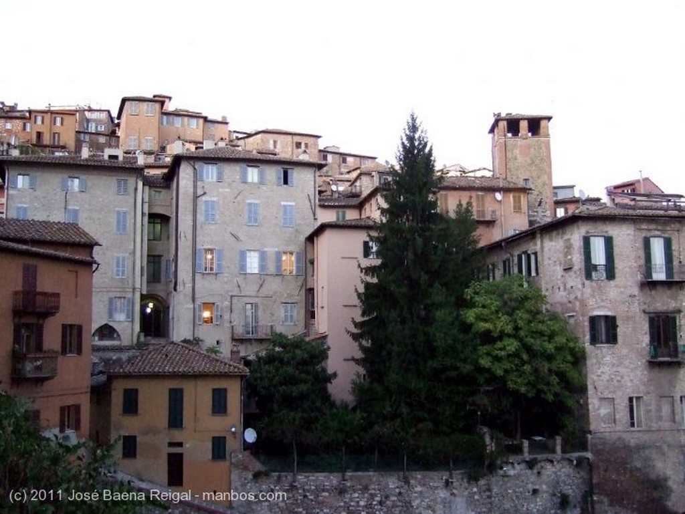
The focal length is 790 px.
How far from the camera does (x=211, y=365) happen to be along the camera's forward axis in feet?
114

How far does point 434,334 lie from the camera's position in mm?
34656

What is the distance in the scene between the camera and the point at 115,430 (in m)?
33.8

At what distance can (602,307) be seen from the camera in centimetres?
3500

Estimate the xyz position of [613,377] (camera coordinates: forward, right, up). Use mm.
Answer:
(34688, 11869, -5311)

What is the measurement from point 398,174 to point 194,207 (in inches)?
616

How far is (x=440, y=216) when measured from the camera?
125 feet

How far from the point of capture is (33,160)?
4772 cm

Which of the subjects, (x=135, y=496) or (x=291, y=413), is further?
(x=291, y=413)

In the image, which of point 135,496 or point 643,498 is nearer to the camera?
point 135,496

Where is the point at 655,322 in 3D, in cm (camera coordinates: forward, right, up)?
(3541, 1403, -294)

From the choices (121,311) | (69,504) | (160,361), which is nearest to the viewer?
(69,504)

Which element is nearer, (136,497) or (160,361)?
(136,497)

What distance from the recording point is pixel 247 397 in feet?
128

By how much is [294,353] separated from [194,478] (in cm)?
776

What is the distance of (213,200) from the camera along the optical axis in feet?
161

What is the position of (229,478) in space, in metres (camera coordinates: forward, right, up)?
(33.38, -4.79, -9.34)

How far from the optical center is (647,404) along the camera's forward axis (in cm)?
3484

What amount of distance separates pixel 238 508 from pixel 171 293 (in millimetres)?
20405

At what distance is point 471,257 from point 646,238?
26.3 feet

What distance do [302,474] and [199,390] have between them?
5.88 meters

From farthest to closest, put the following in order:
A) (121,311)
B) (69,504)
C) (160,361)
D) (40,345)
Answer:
(121,311) → (160,361) → (40,345) → (69,504)

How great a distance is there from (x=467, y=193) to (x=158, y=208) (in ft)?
65.8
